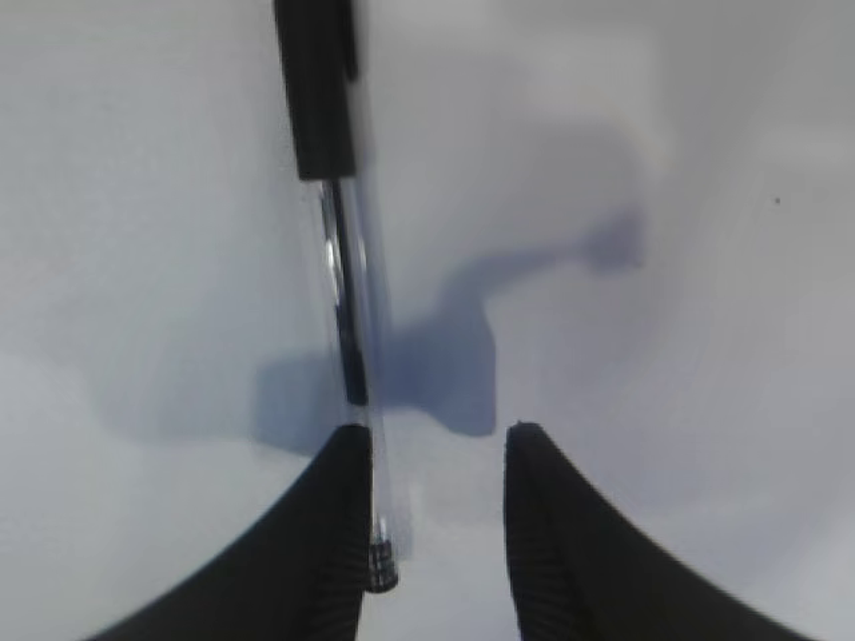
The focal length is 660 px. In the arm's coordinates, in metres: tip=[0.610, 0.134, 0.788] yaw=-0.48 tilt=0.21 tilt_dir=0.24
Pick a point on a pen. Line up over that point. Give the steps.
Pen: at (315, 27)
Spot straight below the gripper: (430, 444)
Offset right in the image ≈ -0.020 m
Offset up in the image ≈ 0.077 m
Image right, in the arm's axes = (cos(yaw), sin(yaw)) = (cos(-0.48), sin(-0.48)) = (0.887, -0.462)
Image up, in the arm's axes = (-sin(yaw), cos(yaw)) = (0.462, 0.887)
Move = offset right × image right + offset up × image up = -0.020 × (0.887, -0.462) + 0.077 × (0.462, 0.887) = (0.018, 0.078) m
Goal = tip + move = (0.610, 0.134) + (0.018, 0.078) = (0.628, 0.212) m
Length of the move = √(0.018² + 0.078²) = 0.080 m
Lined up to begin with (within 0.02 m)? 0.080 ≥ 0.02, so no
